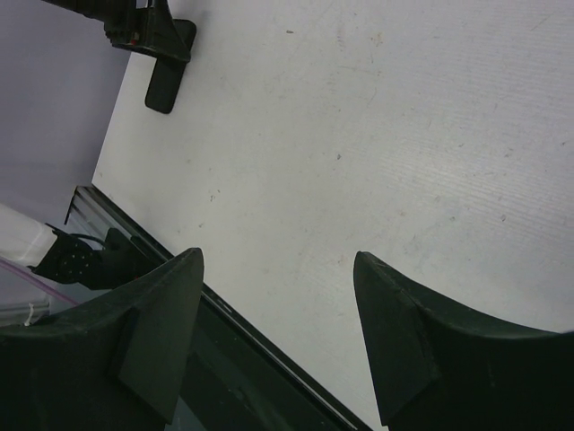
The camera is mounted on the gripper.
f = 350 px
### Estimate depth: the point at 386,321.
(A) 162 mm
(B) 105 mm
B

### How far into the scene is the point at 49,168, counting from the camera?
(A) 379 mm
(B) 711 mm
B

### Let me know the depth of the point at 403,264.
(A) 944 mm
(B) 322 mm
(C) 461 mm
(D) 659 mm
B

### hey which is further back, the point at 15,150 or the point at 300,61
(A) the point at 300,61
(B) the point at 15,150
B

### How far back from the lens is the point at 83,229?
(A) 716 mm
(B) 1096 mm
A

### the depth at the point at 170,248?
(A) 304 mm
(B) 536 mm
B

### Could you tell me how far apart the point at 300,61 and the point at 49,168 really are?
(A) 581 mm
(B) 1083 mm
A

